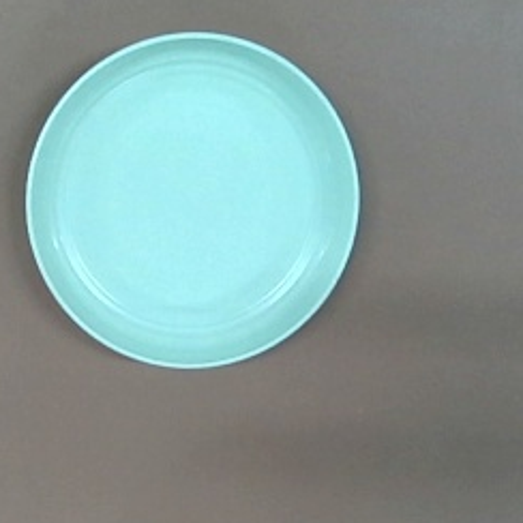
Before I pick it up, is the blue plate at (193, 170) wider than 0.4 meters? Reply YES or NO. NO
